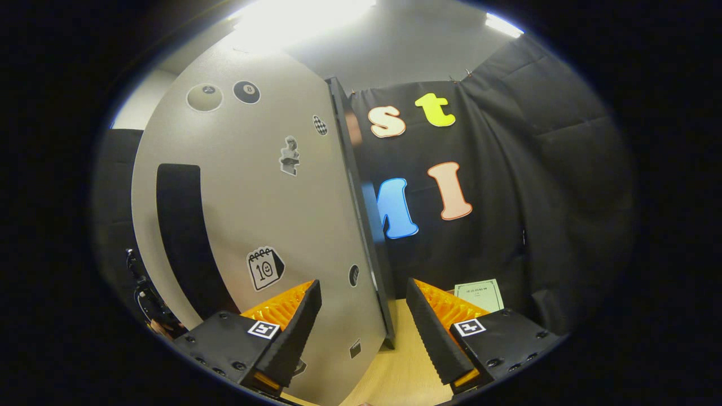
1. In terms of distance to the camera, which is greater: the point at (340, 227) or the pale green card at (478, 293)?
the pale green card at (478, 293)
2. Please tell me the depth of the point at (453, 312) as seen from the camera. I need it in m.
0.090 m
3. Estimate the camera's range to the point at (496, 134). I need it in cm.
58.7 cm
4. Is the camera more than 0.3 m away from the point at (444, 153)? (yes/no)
yes
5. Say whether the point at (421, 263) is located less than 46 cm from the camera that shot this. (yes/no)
no
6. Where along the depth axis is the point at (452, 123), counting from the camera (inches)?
27.9 in
